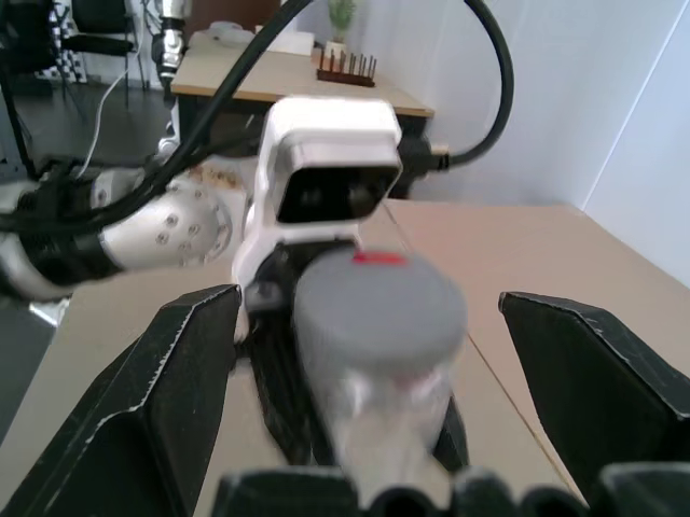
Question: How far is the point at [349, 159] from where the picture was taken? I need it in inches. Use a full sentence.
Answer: The point at [349, 159] sits 5.5 inches from the camera.

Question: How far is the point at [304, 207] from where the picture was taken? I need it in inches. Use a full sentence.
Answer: The point at [304, 207] sits 6.1 inches from the camera.

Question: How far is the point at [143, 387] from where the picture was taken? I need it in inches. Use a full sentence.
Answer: The point at [143, 387] sits 2.4 inches from the camera.

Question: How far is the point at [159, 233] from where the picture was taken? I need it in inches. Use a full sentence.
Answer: The point at [159, 233] sits 9.2 inches from the camera.

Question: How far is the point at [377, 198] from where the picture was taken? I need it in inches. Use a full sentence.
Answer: The point at [377, 198] sits 6.3 inches from the camera.

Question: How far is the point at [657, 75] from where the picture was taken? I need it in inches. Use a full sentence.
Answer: The point at [657, 75] sits 26.6 inches from the camera.

